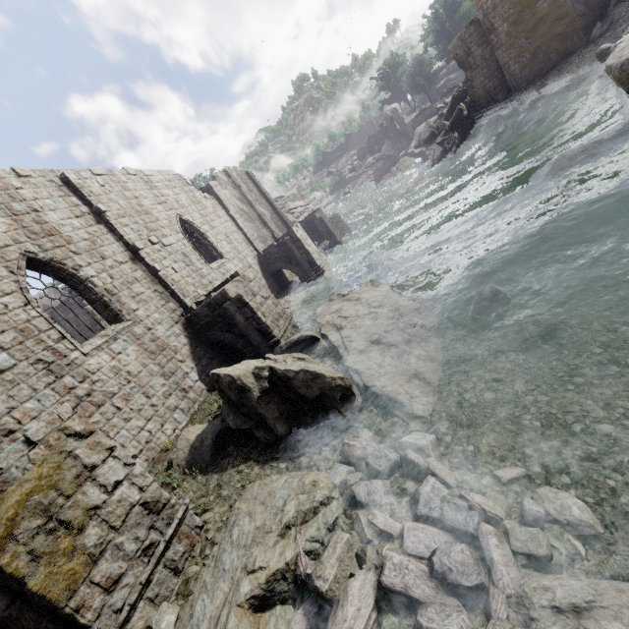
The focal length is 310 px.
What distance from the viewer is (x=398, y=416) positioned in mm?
7234

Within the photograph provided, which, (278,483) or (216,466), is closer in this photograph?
(278,483)

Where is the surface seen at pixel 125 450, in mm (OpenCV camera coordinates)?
(-5188, 3733, 8625)

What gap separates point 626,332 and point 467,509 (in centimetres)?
500

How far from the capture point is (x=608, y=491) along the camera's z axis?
4328mm

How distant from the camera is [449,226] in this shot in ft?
56.4

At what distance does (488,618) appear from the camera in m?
3.61

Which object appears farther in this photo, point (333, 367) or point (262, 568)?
point (333, 367)

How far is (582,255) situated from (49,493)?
528 inches

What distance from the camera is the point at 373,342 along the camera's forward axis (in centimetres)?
969

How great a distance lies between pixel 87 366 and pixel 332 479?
7590 millimetres

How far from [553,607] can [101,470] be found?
6739 mm

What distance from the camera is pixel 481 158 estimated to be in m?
24.3

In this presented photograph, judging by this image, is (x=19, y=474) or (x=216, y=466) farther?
(x=216, y=466)

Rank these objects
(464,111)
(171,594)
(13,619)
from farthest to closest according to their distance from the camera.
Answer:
1. (464,111)
2. (171,594)
3. (13,619)

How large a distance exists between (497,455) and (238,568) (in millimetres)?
4856

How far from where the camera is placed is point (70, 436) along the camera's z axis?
5.50 m

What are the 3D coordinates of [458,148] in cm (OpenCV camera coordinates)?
(1354, -1557, 2958)

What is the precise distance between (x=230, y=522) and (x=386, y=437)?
369cm

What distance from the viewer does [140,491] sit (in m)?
5.96

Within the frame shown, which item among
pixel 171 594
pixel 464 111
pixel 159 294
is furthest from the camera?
pixel 464 111

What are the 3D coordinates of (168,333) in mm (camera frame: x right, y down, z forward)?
(-5569, 731, 12000)

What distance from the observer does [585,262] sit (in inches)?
344
